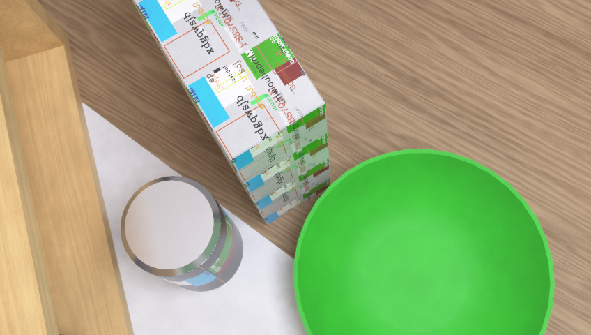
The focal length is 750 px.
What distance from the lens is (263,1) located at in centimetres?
65.1

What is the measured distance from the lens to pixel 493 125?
0.61 meters

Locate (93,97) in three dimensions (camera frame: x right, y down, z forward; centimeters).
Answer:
(-17.3, -6.0, 63.9)

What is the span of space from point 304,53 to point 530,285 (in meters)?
0.26

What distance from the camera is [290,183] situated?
52.2 centimetres

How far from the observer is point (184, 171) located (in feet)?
2.03

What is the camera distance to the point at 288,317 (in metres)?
0.58

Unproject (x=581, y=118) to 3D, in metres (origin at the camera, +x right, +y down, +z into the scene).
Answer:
(0.234, -0.040, 0.609)

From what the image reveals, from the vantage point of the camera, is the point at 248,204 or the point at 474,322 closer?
the point at 474,322

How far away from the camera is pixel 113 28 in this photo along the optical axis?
2.144ft

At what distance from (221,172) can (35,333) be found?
9.40 inches

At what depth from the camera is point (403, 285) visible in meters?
0.58

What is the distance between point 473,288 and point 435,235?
0.05 meters

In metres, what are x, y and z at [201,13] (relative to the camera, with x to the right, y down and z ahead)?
(-0.054, -0.088, 0.425)

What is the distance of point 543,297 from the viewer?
52.8 cm

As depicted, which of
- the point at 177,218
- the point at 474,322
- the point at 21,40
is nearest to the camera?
the point at 177,218

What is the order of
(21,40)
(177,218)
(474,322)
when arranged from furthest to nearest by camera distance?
(21,40) → (474,322) → (177,218)

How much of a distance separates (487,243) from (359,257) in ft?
0.32

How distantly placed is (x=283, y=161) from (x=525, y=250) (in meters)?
0.21

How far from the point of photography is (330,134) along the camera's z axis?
2.028 ft

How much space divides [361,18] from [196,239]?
0.27 metres

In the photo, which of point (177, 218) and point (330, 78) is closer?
point (177, 218)

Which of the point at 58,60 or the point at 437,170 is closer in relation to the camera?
the point at 437,170
